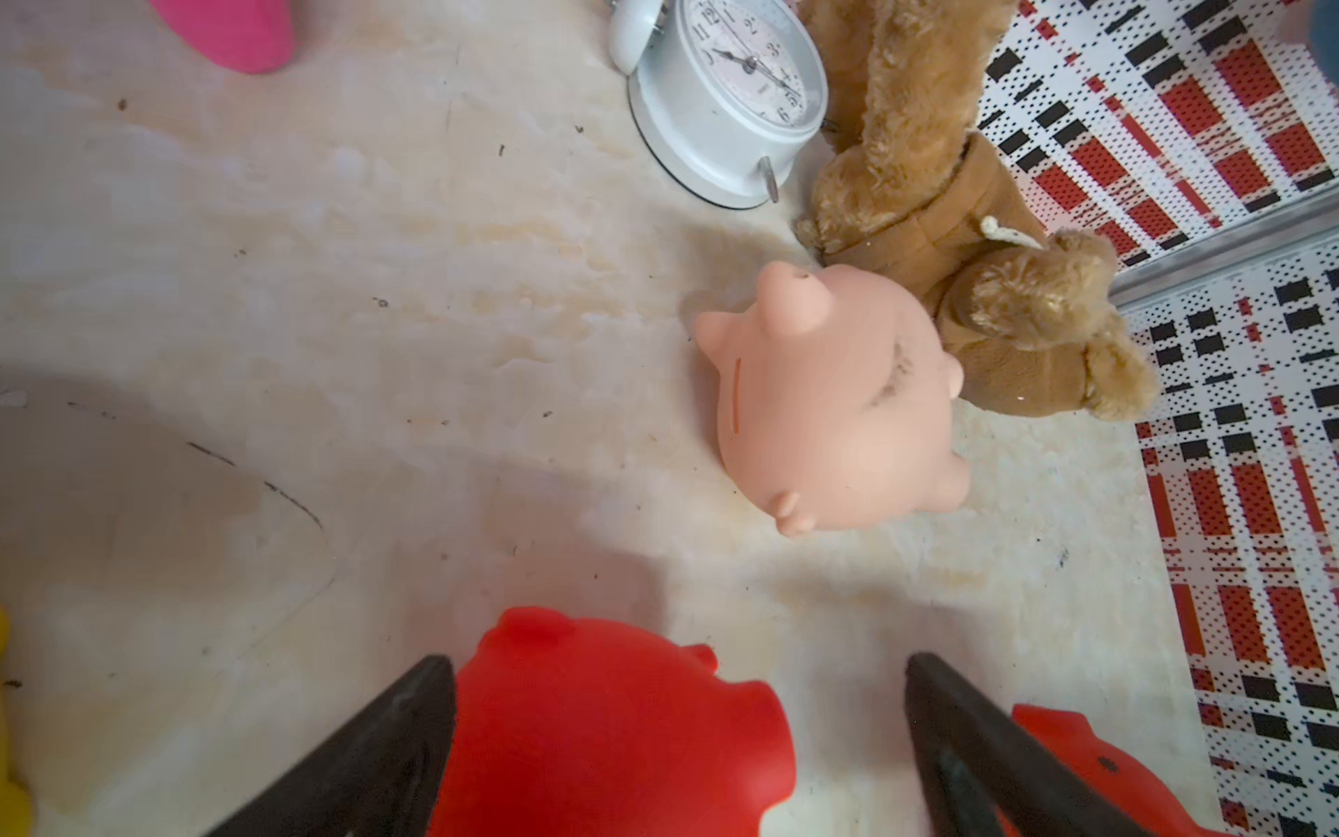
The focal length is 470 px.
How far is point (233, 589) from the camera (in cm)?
15.1
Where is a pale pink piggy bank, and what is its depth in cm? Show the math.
Location: (839, 373)
Endpoints: (814, 273), (860, 526)
Apparent size = sqrt((860 - 814)^2 + (526 - 273)^2) = 257 px
Physical size ≈ 9.8 cm
Distance from the camera = focal length * physical size / apparent size = 470 * 9.8 / 257 = 17.9 cm
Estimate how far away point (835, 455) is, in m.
0.181
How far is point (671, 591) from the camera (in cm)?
22.1
